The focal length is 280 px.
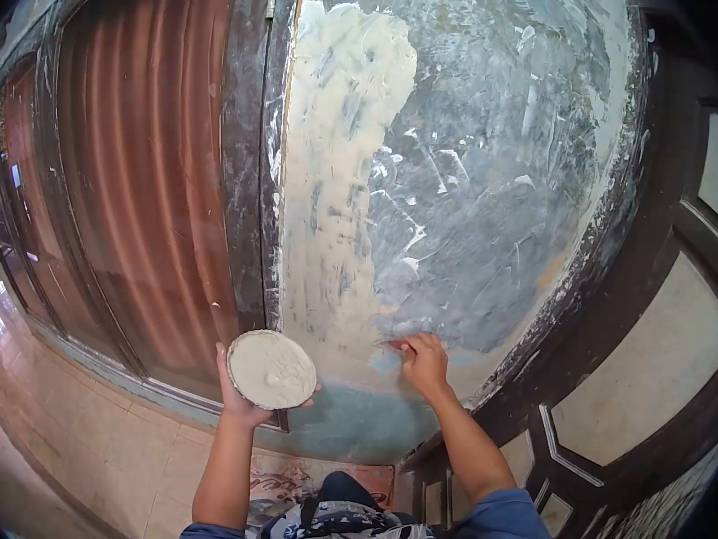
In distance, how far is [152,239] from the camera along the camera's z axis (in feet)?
2.707

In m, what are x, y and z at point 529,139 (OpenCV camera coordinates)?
(0.272, -0.204, 0.338)

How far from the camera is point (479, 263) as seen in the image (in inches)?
18.84

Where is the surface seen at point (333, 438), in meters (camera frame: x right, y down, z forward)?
(-0.096, 0.712, 1.004)

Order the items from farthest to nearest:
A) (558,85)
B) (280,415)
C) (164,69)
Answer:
(280,415)
(164,69)
(558,85)

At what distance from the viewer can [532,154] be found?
0.352 meters

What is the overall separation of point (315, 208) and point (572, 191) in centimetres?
46.6

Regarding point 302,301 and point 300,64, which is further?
point 302,301

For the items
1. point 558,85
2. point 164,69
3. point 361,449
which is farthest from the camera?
point 361,449

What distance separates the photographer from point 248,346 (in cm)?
41.9

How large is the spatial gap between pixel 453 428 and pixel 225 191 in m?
0.582

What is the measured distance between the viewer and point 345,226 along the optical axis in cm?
45.3

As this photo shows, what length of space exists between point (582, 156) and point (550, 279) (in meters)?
0.267

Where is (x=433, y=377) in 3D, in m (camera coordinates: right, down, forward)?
(0.142, 0.200, 0.474)

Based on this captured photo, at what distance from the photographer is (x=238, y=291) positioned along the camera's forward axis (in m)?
0.562

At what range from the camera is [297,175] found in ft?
1.329

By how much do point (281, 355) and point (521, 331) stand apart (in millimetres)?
548

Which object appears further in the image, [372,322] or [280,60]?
[372,322]

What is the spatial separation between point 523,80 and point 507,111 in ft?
0.204

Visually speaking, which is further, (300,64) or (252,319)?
(252,319)

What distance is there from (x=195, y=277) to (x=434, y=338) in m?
0.835

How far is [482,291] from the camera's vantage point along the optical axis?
1.696 ft

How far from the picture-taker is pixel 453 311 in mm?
551
